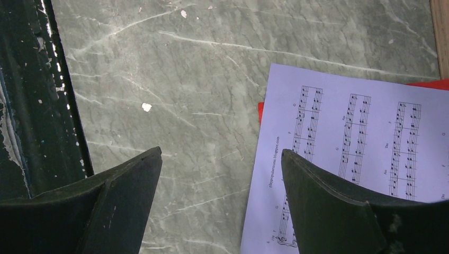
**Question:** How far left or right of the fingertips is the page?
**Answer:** right by 5.9 inches

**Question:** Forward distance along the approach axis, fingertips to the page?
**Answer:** 2.9 inches

